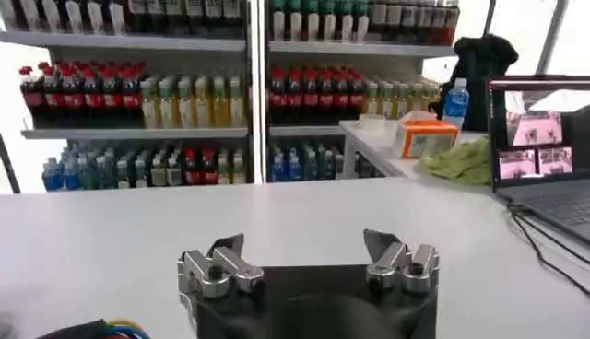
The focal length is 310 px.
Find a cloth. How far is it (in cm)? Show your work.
Position in the image: (462, 165)
Endpoints: (453, 149), (463, 183)
Apparent size = √((463 - 453)² + (183 - 149)²) = 35 px
Real size ≈ 8.6 cm
Depth = focal length · real size / apparent size = 310 · 8.6 / 35 = 76.2 cm
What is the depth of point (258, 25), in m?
1.100
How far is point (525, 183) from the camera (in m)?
0.663
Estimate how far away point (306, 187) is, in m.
0.645
